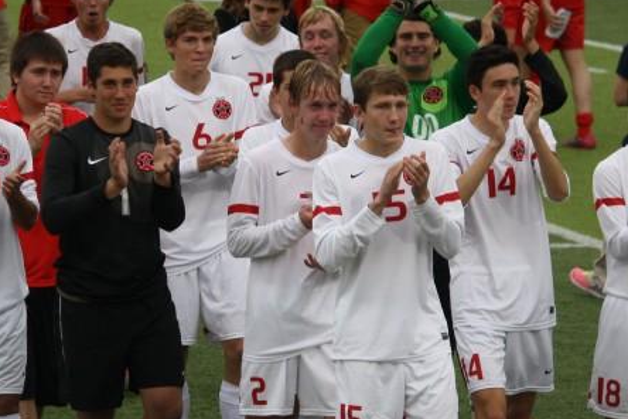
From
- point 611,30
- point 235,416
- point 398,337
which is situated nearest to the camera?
point 398,337

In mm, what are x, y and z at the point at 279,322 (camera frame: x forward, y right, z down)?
(16544, -138, 447)

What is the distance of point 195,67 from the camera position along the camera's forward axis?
19.3m

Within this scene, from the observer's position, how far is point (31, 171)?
56.3 feet

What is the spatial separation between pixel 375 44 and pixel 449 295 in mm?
1340

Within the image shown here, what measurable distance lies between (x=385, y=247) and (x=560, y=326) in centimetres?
995

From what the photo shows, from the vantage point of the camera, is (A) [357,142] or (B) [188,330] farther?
(B) [188,330]

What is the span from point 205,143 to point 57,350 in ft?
5.07

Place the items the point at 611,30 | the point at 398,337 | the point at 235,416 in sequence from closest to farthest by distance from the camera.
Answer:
the point at 398,337, the point at 235,416, the point at 611,30

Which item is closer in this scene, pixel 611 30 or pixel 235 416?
pixel 235 416

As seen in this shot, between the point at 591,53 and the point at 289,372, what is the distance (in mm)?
28870

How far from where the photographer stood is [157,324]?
16.6 m

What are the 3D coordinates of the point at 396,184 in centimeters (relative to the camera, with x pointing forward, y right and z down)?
(1470, 29, -9)

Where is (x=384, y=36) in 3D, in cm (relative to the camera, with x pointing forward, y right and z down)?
(1892, 32, -79)

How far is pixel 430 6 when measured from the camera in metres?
18.7

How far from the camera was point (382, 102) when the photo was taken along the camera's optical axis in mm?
15403

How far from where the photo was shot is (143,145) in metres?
16.3

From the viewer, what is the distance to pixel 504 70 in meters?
16.8

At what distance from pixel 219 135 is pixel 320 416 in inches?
122

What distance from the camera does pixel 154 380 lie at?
54.1 ft

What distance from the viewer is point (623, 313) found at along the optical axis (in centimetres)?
1725

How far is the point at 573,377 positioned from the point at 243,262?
174 inches

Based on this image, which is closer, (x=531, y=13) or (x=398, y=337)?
(x=398, y=337)
